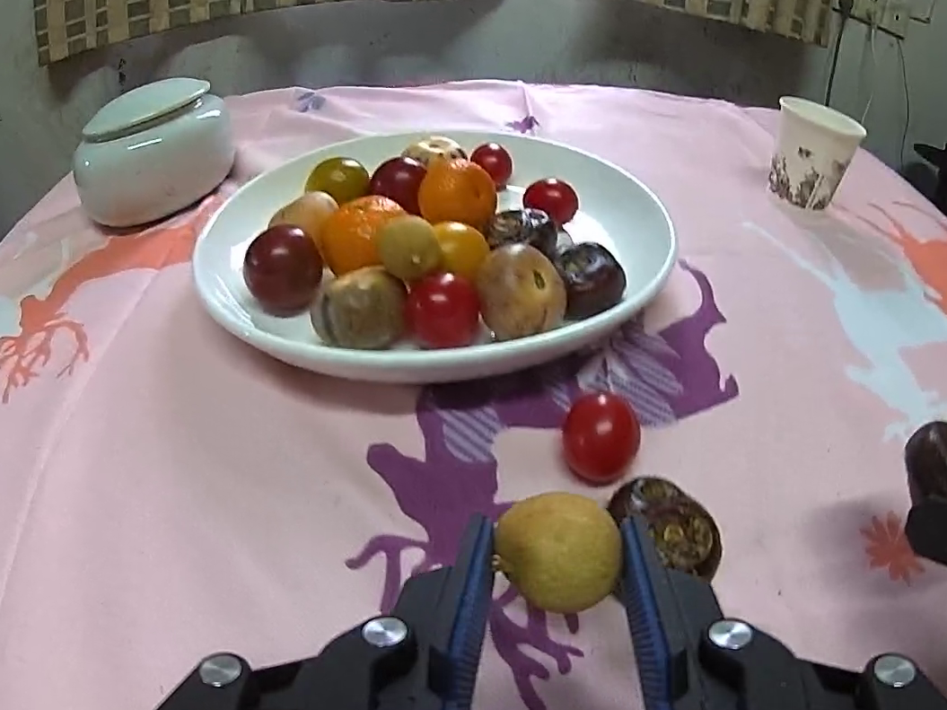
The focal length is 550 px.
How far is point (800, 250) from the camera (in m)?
0.348
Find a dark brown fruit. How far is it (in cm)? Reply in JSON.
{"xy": [517, 225], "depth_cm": 27.1}
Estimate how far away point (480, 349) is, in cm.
19.0
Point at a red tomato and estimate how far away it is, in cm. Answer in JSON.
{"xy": [601, 428], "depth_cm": 18.9}
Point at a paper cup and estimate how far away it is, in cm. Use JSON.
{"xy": [816, 148], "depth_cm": 34.5}
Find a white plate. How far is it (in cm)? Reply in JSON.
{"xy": [622, 214], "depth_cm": 31.5}
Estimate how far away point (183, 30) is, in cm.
69.1
